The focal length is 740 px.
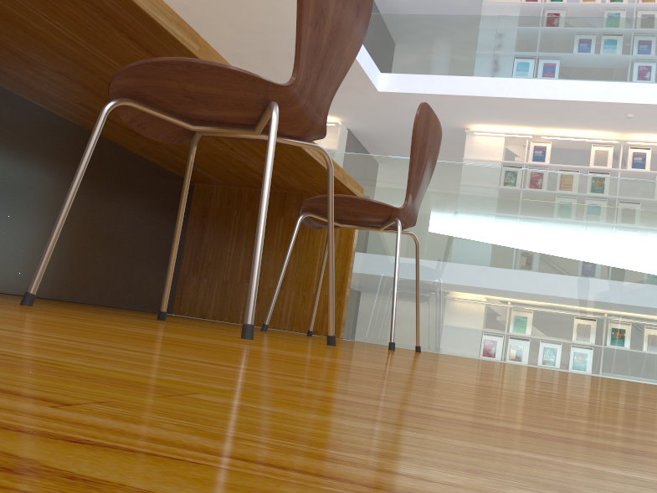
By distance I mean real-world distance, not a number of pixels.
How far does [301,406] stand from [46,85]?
6.33 feet

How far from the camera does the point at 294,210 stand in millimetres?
2999

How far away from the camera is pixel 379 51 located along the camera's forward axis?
27.9ft

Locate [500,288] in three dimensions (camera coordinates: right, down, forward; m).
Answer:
(0.67, 0.16, 2.88)

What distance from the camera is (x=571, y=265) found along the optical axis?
2.84m

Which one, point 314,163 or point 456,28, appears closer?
point 314,163

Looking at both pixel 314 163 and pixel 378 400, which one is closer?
pixel 378 400

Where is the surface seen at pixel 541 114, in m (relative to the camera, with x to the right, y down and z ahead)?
(2.40, -1.49, 8.28)

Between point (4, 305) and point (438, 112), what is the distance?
817 centimetres

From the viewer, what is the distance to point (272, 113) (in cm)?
111

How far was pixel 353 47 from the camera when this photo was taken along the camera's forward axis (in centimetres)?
138

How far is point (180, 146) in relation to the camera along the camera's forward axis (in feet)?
8.13

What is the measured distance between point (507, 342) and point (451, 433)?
271 cm

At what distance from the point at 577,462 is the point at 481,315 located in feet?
8.96

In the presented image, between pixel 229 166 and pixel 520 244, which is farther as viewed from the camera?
pixel 520 244

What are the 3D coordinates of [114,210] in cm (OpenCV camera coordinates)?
(-75, -13, 261)

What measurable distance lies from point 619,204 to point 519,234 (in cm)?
39

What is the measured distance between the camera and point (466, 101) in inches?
324

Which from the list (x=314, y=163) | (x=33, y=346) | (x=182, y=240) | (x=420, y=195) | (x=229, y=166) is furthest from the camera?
(x=182, y=240)

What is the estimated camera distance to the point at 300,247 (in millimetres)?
2967

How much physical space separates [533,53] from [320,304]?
238 inches

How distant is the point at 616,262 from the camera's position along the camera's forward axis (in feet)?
9.21

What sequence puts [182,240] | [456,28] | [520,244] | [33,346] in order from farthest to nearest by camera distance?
[456,28] → [182,240] → [520,244] → [33,346]
